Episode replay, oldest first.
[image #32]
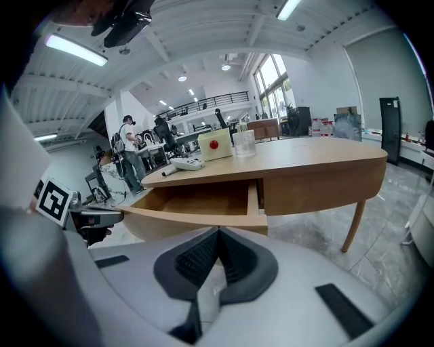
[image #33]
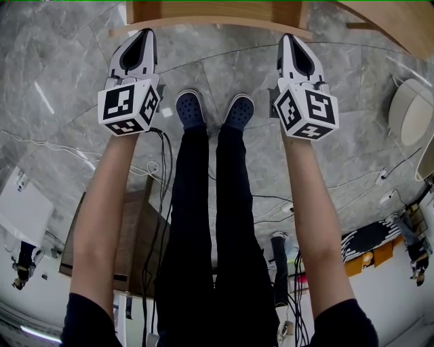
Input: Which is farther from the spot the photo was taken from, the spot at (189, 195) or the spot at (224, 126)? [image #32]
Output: The spot at (224, 126).
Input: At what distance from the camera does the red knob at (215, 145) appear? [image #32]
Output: About 34.0cm.
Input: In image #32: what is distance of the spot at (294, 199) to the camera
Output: About 19.0cm.
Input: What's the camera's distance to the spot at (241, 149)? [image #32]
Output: About 29.5cm.
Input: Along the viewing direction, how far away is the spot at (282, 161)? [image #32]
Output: About 19.2cm.
